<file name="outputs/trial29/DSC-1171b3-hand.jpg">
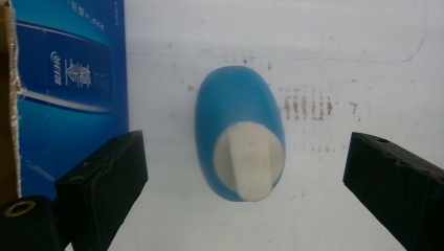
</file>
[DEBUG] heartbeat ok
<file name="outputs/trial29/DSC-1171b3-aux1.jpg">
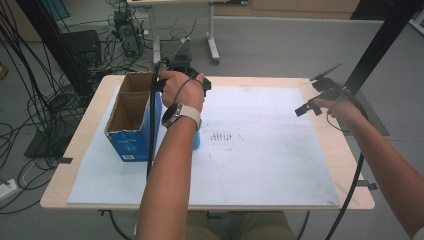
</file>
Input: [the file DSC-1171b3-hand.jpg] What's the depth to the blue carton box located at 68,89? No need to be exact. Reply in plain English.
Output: Looks like 164 mm.
